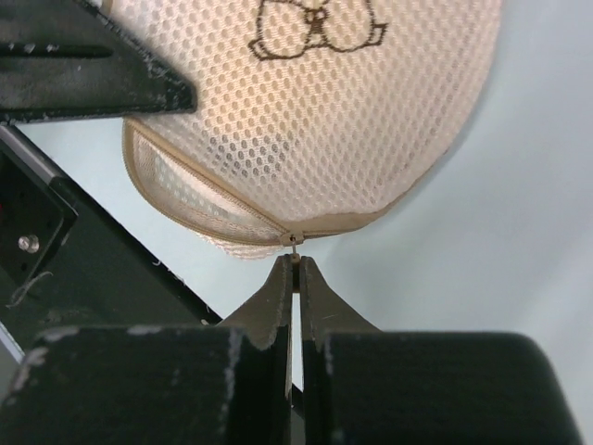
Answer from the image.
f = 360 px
the spot at (x=308, y=334) further from lens than the spot at (x=530, y=355)
Reply YES or NO. YES
Which lies at the greater depth: the spot at (x=178, y=251) or the spot at (x=510, y=153)? The spot at (x=178, y=251)
Estimate how far from the lens the spot at (x=156, y=119) is. (in centimetres) A rough figure will do. 15cm
Quick one: depth of the spot at (x=402, y=165) (centimetres)? A rough figure will do. 18cm
the depth at the spot at (x=104, y=79) (centimetres)? A rough figure will do. 14cm
How far is the spot at (x=156, y=119) away from the spot at (x=530, y=355) (centimetres)? A rough figure will do. 16cm
In the actual world, the spot at (x=104, y=79) is how far from the spot at (x=178, y=251) (centimetres)? A rough figure will do. 13cm
How far apart are the spot at (x=510, y=153) and the spot at (x=308, y=334) in real space, point to point (centimetres)? A rough figure will do. 16cm
